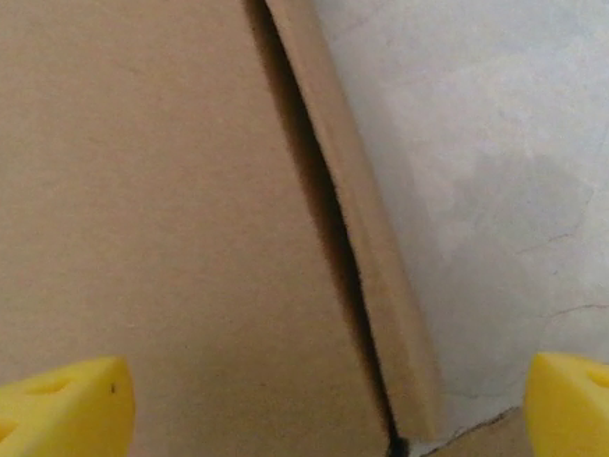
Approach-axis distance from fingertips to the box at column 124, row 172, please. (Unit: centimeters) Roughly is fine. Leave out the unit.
4

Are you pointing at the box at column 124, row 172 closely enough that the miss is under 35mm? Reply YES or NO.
NO.

